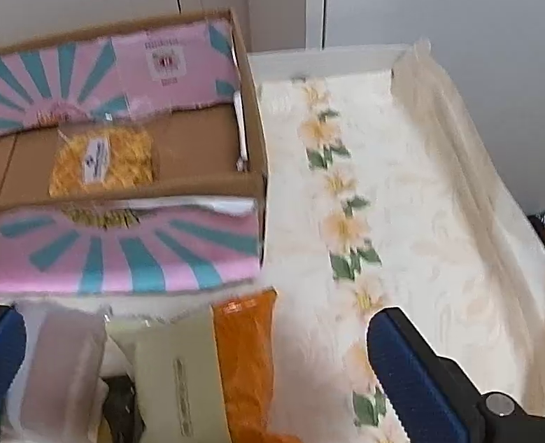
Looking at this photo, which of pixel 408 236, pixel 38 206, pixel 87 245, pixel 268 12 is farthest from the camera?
pixel 268 12

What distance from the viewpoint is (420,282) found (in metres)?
0.29

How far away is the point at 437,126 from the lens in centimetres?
33.2

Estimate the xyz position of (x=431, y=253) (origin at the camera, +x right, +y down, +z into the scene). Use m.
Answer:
(0.117, 0.024, 0.300)

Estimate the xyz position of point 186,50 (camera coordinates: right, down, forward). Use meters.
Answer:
(-0.065, -0.135, 0.315)

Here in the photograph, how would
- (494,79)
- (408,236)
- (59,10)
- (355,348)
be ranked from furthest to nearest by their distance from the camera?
(59,10) > (494,79) > (408,236) > (355,348)

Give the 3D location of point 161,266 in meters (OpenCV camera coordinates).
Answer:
(-0.070, 0.029, 0.267)

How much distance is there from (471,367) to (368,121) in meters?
0.22

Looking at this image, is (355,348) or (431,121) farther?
(431,121)

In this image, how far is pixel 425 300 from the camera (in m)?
0.28

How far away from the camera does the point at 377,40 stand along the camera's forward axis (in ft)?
1.32

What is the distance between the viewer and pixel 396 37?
1.318 ft

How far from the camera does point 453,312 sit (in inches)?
10.82

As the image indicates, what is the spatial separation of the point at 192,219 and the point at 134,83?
0.17 metres

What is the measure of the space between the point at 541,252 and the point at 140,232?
10.12 inches

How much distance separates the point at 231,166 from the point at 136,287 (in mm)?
122

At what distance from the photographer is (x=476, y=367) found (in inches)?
9.93

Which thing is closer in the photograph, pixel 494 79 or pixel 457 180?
pixel 457 180

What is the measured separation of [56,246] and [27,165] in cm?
15.4

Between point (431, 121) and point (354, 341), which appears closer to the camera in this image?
point (354, 341)

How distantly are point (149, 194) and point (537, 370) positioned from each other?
26.7 centimetres

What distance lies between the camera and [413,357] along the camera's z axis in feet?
0.29

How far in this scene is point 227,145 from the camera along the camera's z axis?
347 millimetres
